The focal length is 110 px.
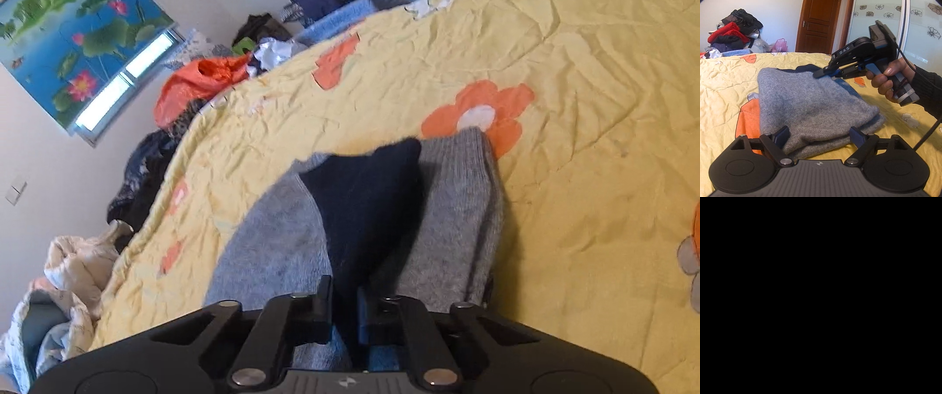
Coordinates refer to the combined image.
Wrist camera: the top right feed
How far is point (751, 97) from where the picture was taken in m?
0.21

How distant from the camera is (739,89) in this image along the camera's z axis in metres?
0.24

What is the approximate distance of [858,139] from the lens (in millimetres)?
109

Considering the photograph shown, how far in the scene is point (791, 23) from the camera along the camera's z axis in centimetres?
190.7

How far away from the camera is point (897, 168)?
44mm

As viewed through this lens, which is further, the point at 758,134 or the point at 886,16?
the point at 886,16

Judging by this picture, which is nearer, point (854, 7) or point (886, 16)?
point (886, 16)

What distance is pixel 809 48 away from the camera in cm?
236.3

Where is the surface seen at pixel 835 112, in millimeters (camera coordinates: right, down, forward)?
(25, 17, 171)

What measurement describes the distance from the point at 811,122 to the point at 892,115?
0.22m

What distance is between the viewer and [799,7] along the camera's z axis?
1.76 meters

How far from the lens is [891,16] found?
2.311 ft

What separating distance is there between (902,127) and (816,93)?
0.693ft

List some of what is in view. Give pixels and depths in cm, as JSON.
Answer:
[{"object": "grey knitted sweater", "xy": [809, 106], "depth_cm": 16.6}, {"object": "wooden door", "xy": [819, 25], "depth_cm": 216.3}]

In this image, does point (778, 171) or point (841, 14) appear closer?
point (778, 171)

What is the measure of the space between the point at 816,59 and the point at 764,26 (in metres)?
1.97

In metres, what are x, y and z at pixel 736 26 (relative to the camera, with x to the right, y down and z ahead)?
(-1.187, -1.061, 1.020)

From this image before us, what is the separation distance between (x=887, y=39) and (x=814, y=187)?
22.0 cm
